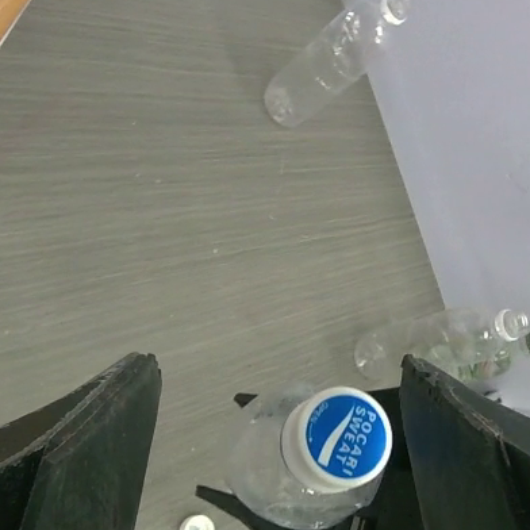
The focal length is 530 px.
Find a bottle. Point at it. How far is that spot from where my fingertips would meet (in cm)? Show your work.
Where the fingertips would meet: pixel (278, 372), depth ~ 14.9 cm
Bottle: pixel (335, 57), depth ~ 57.0 cm
Ahead = object depth - fingertip depth = 57.0 - 14.9 = 42.1 cm
Right of the fingertips ~ 5.2 cm
Down from the fingertips ~ -28.8 cm
Total distance = sqrt(ahead**2 + right**2 + down**2) = sqrt(42.1**2 + 5.2**2 + (-28.8)**2) = 51.3 cm
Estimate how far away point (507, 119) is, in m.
0.719
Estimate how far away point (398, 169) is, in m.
0.811
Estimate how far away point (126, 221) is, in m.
0.507
